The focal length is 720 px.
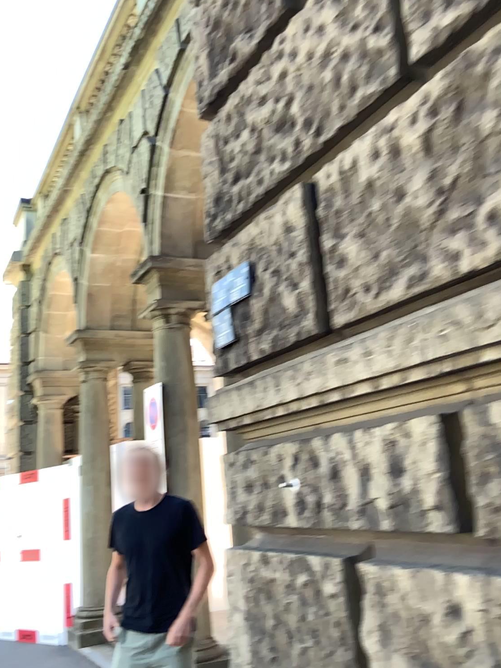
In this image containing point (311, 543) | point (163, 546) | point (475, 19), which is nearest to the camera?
point (475, 19)

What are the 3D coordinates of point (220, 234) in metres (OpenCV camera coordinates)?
(-0.11, -0.36, 2.56)

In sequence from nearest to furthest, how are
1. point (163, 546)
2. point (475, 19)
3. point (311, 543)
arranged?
point (475, 19)
point (311, 543)
point (163, 546)

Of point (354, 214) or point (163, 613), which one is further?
point (163, 613)

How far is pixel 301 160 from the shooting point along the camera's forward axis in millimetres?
2056

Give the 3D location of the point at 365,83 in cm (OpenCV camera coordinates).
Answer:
(29, -63, 178)

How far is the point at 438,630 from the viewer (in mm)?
1477

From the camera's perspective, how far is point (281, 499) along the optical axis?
207cm

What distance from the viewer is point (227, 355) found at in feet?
7.85

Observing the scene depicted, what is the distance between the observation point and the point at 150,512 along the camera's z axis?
367 cm

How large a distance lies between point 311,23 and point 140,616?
2.95 metres

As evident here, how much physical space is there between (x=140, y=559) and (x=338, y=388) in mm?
2260

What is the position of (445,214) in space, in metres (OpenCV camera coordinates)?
(0.41, -0.25, 1.49)

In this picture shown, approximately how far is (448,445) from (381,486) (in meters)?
0.25

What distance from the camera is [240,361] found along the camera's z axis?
231cm

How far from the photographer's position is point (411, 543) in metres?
1.63

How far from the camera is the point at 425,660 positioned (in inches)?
59.6

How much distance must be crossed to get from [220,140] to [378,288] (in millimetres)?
1078

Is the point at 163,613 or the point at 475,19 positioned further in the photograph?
the point at 163,613

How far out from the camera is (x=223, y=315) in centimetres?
242

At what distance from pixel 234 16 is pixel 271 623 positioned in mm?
1983

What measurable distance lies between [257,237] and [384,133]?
2.25 ft

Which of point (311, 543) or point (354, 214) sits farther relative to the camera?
point (311, 543)
